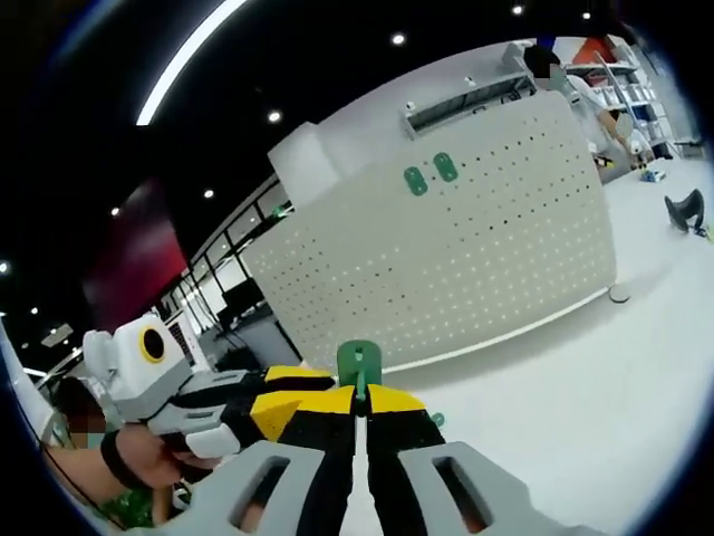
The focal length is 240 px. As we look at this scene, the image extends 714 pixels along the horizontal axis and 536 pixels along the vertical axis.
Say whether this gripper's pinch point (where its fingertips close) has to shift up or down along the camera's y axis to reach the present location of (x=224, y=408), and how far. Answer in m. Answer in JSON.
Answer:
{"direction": "down", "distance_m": 0.025}

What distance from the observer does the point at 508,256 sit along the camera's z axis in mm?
322

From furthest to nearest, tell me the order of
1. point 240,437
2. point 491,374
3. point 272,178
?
point 272,178 > point 491,374 > point 240,437

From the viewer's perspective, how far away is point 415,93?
84.45 inches

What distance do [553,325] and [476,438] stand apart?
0.245 meters

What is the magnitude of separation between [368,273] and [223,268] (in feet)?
16.633

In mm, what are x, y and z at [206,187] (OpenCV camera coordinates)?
(-2554, -1475, 3100)

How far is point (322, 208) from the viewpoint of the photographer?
15.39 inches

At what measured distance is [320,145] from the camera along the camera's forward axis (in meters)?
2.469

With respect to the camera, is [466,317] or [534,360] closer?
[534,360]

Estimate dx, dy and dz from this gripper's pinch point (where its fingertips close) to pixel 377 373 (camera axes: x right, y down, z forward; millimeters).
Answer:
(-2, 2, 3)

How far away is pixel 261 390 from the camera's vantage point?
139mm

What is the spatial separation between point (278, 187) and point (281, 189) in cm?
8.1

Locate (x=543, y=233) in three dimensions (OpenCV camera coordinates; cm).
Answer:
(29.0, -6.7, 28.8)

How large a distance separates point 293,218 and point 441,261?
0.271 m

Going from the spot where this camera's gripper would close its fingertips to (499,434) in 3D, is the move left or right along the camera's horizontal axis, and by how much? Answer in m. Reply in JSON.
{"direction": "right", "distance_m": 0.162}

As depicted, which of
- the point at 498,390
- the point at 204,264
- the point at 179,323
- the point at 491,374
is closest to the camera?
the point at 498,390

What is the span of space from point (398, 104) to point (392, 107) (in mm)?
94

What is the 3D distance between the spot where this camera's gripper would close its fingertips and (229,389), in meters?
0.110

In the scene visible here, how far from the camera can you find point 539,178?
261 millimetres

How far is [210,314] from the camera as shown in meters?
4.904

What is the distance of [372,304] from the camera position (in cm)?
42.8

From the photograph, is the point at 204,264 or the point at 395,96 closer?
the point at 395,96

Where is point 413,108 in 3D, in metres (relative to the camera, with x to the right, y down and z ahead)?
(0.482, -1.544, 1.742)

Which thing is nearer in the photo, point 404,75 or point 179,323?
point 179,323

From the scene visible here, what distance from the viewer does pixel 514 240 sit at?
1.016ft

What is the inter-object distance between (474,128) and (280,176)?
114.25 inches
